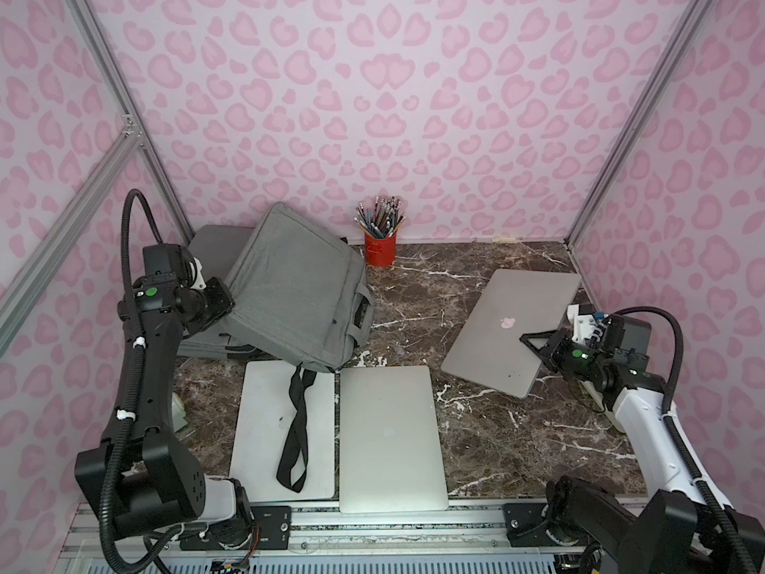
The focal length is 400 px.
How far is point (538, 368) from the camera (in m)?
0.767
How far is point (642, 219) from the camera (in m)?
0.976
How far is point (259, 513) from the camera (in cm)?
76.1
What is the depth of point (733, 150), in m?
0.739
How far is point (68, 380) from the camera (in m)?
0.769
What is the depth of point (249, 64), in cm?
88.0
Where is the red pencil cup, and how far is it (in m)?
(380, 251), 1.122 m
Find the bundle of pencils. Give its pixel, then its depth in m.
(381, 222), 1.113 m
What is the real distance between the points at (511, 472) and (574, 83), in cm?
86.8
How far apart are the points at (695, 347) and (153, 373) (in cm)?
101.0
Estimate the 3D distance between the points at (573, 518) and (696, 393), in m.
0.430
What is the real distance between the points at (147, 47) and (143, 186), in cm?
32.8
